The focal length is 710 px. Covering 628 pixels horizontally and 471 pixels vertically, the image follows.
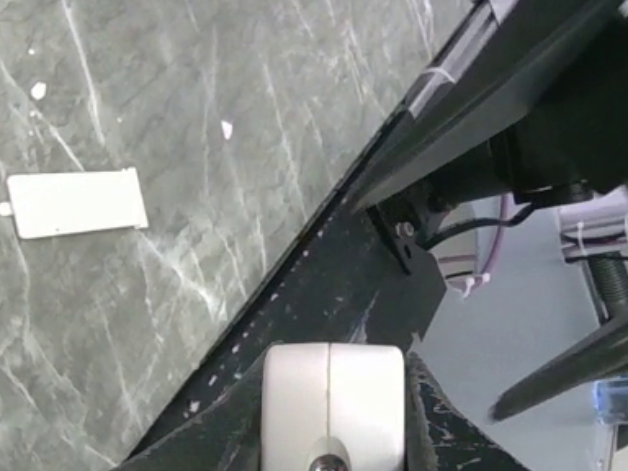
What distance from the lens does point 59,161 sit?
0.959 ft

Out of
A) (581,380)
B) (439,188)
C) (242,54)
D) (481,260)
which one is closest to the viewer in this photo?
(581,380)

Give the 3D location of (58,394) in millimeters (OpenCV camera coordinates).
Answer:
(-95, 60, 271)

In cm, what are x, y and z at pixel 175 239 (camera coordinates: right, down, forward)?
(-6.3, 0.2, 33.4)

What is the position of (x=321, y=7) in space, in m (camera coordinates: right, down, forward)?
(0.006, -0.149, 0.475)

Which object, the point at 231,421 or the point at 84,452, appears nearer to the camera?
the point at 231,421

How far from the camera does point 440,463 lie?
8.3cm

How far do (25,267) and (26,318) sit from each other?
0.019m

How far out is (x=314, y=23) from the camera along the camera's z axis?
464 millimetres

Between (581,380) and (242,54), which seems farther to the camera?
(242,54)

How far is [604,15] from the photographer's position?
6.79 inches

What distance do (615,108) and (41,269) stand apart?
211 millimetres

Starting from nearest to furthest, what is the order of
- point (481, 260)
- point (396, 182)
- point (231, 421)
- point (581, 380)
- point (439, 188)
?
point (231, 421)
point (581, 380)
point (396, 182)
point (439, 188)
point (481, 260)

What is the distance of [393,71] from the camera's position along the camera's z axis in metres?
0.543

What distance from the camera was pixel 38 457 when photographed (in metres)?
0.260

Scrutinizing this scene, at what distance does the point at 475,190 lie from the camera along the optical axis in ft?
1.657

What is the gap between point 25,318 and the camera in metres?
0.267

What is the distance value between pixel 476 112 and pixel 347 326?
26.0cm

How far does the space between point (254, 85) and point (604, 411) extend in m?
0.691

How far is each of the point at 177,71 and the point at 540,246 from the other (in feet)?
1.721

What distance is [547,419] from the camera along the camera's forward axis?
0.698 m

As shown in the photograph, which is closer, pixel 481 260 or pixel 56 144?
pixel 56 144

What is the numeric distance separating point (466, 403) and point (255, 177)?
0.896ft
